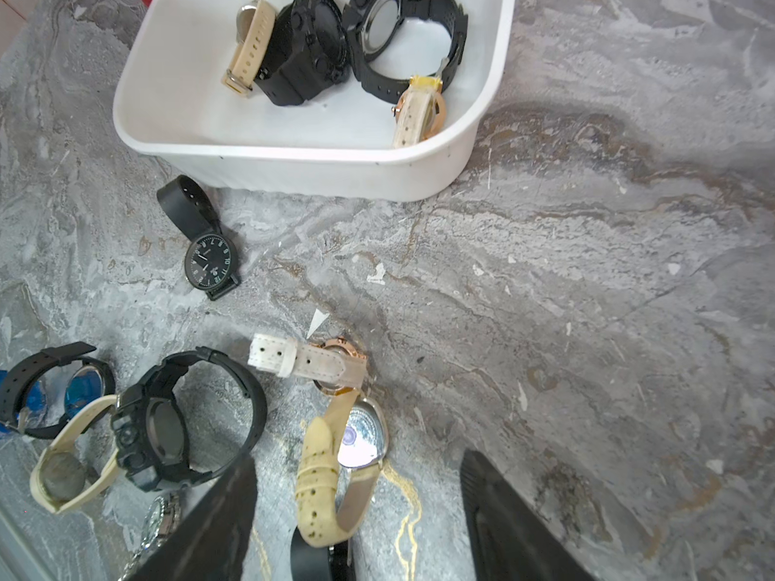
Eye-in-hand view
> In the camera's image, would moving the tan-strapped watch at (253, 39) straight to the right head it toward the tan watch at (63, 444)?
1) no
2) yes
1
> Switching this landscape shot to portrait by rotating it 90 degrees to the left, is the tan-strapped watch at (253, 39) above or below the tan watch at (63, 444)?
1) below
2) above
2
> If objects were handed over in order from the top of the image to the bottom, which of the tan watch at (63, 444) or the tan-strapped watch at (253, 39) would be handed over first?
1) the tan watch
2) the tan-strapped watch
2
